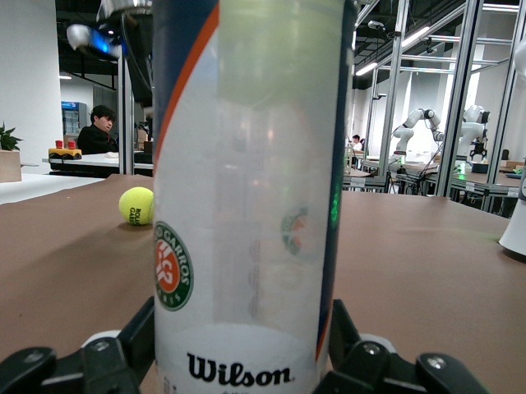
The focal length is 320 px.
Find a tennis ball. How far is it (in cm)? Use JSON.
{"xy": [136, 201], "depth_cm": 54.8}
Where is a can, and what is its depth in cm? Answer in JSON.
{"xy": [251, 73], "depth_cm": 8.9}
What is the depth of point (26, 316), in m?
0.277
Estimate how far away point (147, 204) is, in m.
0.554
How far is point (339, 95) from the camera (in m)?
0.101
